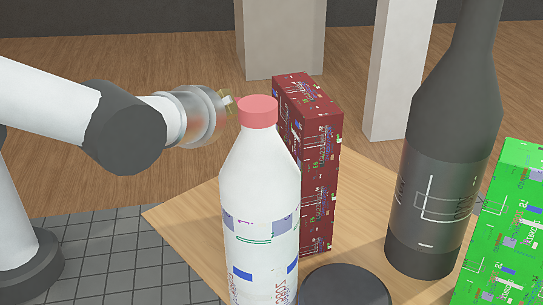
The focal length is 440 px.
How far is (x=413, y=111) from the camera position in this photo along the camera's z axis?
390 mm

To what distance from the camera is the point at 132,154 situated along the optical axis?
0.368 m

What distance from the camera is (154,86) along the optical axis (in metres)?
2.402

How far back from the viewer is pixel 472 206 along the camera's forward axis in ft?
1.373

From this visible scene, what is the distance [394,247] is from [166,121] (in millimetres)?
266

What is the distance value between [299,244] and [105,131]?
239 mm

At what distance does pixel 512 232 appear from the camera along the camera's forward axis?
348 millimetres

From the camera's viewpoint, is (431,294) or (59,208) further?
(59,208)

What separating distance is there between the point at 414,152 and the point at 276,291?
17.6 centimetres

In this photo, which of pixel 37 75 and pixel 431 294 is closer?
pixel 37 75

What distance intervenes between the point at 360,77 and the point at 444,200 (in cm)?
214.7

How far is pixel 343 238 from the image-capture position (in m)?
0.513

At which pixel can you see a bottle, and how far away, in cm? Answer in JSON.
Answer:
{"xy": [260, 209], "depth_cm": 34.0}

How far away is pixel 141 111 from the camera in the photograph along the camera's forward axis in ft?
1.175

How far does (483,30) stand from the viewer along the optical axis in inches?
13.24

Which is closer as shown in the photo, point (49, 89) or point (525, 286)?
point (49, 89)

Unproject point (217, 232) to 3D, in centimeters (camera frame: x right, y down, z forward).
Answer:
(-6.3, 9.4, 52.4)

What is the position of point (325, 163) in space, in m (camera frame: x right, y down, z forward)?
(0.051, 0.010, 0.424)

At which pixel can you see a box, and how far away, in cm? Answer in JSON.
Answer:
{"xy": [312, 152], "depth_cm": 41.3}
